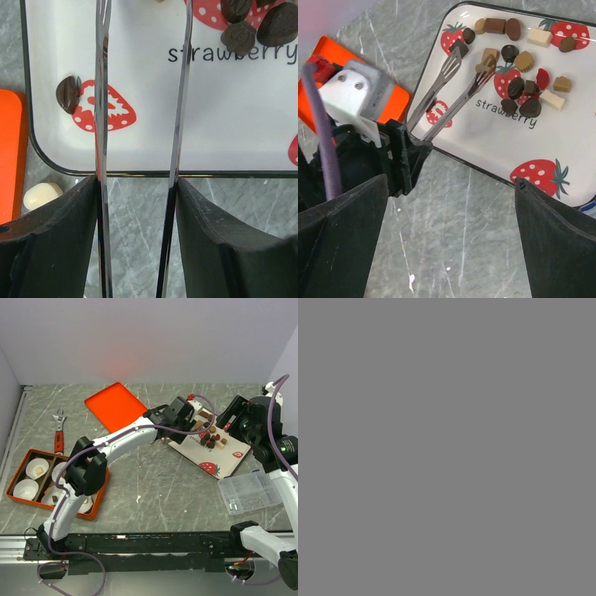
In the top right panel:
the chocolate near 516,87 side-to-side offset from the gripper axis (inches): 3.7 right
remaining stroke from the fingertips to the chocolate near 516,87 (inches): 10.6
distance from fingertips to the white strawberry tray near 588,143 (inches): 12.2
